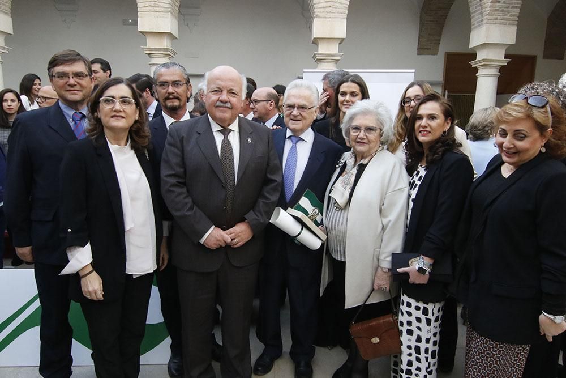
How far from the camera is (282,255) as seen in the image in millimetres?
2484

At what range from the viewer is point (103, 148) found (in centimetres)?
191

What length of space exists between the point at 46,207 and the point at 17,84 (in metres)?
10.3

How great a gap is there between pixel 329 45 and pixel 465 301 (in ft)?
20.9

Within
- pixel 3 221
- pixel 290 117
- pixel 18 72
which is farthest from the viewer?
pixel 18 72

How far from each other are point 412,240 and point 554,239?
2.22 feet

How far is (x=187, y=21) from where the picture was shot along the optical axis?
10.0 m

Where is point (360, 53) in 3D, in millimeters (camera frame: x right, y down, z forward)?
(2185, -3825, 10594)

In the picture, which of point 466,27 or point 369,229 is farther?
point 466,27

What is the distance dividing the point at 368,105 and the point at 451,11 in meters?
10.4

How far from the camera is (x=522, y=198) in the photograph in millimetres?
1669

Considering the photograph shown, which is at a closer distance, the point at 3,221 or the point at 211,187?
the point at 211,187

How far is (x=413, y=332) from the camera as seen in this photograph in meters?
2.12

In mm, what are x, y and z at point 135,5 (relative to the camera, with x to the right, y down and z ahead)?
(-3948, -4895, 10031)

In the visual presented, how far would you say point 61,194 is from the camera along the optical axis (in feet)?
6.10

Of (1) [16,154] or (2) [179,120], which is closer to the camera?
(1) [16,154]

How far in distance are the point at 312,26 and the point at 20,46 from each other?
315 inches

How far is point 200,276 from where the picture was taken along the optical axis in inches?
84.5

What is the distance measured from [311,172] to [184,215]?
33.8 inches

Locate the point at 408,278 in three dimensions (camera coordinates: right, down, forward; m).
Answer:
(0.70, 0.50, 2.09)

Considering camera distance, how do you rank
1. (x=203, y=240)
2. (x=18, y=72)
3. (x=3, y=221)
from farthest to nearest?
(x=18, y=72), (x=3, y=221), (x=203, y=240)

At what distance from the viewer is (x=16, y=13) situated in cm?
993

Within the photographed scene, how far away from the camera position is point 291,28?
10.4 meters
